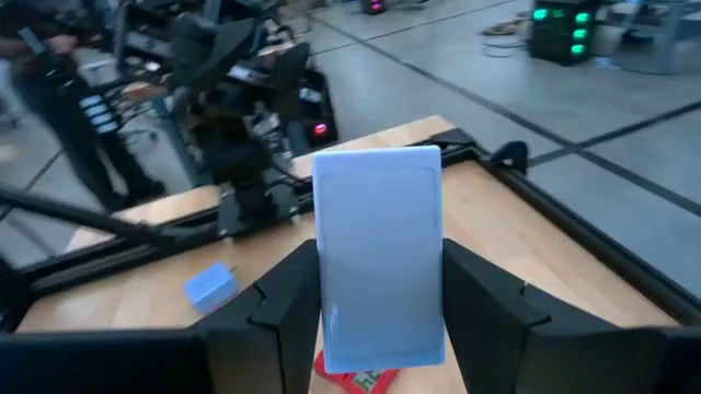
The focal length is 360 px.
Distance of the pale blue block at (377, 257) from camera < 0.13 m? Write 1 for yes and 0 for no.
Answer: 1
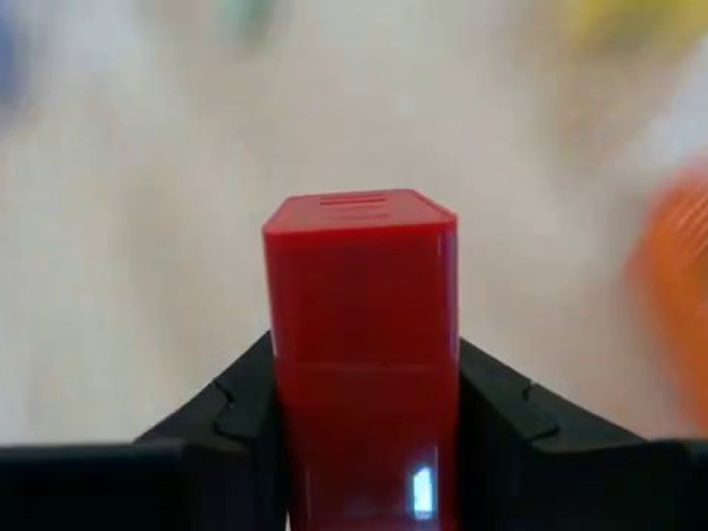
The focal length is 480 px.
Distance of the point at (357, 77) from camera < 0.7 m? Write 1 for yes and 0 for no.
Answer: 1
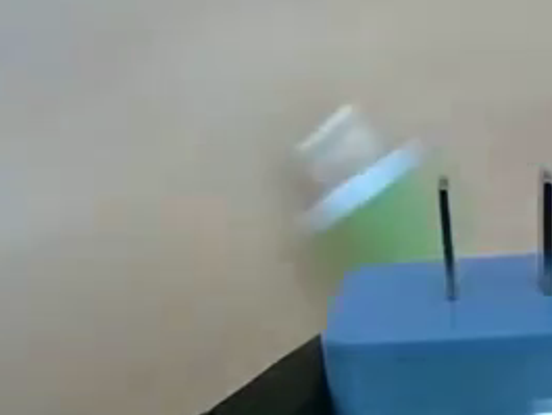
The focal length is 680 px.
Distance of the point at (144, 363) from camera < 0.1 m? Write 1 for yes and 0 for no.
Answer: 0
